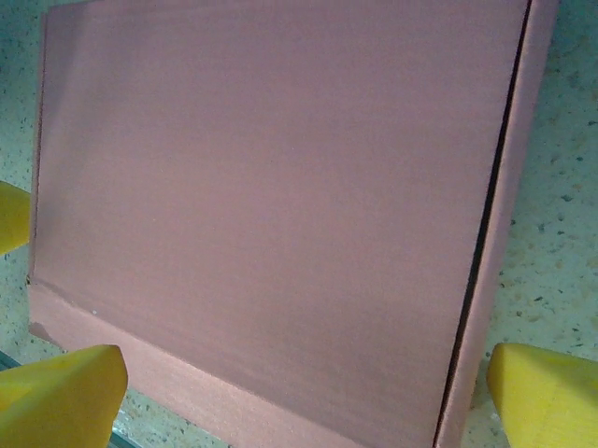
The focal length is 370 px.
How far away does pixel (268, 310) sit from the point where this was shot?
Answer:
approximately 11.6 centimetres
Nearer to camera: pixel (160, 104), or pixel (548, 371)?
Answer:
pixel (548, 371)
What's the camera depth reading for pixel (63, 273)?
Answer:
approximately 16.8 centimetres
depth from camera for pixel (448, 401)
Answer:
approximately 9.2 centimetres
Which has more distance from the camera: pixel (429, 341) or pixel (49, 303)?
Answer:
pixel (49, 303)
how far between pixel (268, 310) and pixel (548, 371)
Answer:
approximately 7.4 centimetres
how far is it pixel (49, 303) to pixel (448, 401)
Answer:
approximately 17.6 centimetres
